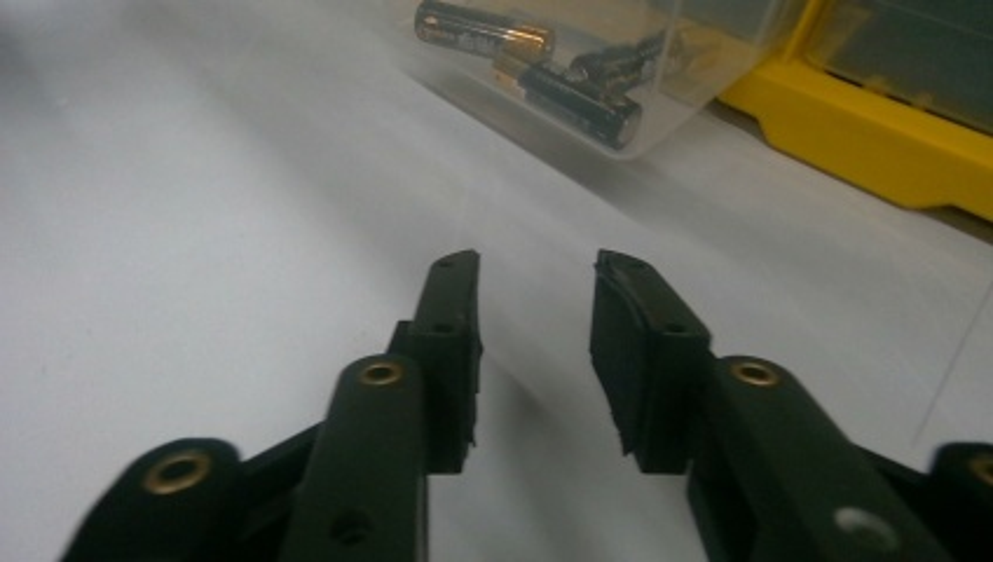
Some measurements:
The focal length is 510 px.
Roughly how far is the AA battery at x=598, y=111 from the smooth black-and-gold battery at x=453, y=26 in the actual scene?
Answer:
7 centimetres
From where the camera stands, is the smooth black-and-gold battery at x=453, y=26 or the AA battery at x=598, y=111 closer?
Answer:
the AA battery
